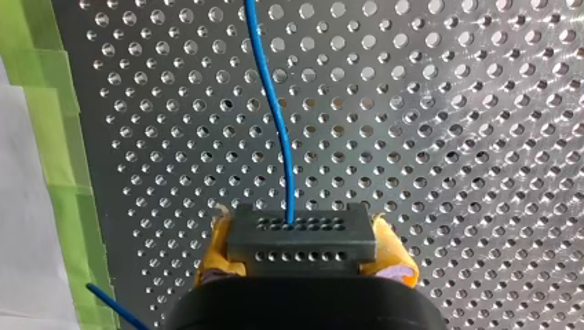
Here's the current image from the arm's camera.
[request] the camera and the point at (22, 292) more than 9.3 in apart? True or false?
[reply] True.
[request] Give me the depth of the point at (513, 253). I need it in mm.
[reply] It's roughly 322 mm from the lens.
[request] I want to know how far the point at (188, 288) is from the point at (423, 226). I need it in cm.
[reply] About 21.1 cm, straight-line.
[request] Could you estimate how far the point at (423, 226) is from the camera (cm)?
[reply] 32.1 cm from the camera.
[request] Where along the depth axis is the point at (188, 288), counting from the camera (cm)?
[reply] I'd say 37.2 cm.
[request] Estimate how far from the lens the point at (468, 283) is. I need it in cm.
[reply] Approximately 33.8 cm.
